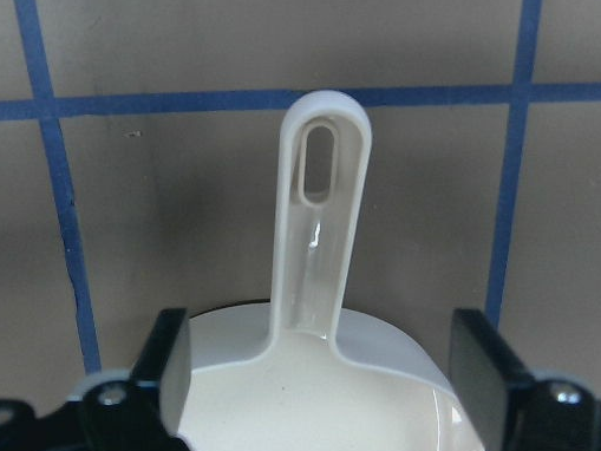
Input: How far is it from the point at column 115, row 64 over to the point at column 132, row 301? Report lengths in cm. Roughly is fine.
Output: 13 centimeters
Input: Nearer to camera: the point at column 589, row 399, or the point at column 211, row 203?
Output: the point at column 589, row 399
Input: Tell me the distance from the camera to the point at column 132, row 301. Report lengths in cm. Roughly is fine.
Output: 30 centimeters
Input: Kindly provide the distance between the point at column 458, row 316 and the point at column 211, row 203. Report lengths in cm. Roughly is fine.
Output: 16 centimeters
